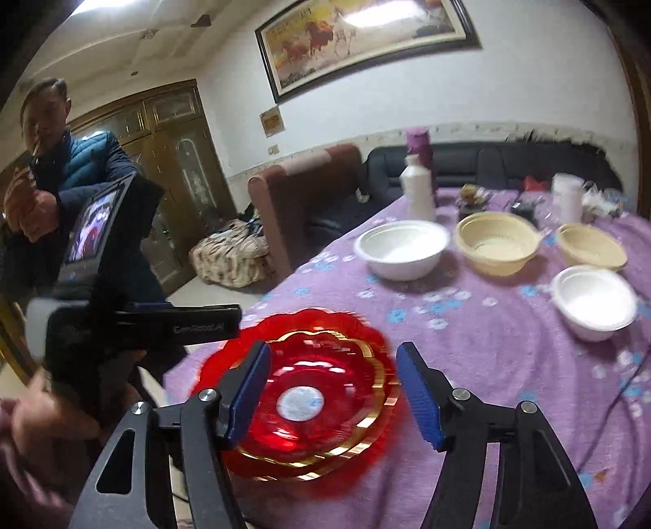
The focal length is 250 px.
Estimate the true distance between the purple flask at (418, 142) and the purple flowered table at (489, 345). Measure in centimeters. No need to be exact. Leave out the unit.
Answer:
52
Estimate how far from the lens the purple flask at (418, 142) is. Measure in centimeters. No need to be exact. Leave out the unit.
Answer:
54
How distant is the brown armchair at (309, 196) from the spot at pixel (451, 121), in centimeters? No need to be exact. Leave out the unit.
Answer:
114
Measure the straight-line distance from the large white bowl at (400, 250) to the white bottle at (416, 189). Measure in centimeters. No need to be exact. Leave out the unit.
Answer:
16
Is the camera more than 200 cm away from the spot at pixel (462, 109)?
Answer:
no
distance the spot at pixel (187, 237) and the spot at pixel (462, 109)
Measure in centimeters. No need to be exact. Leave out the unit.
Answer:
316
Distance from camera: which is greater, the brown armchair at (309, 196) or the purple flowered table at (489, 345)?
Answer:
brown armchair
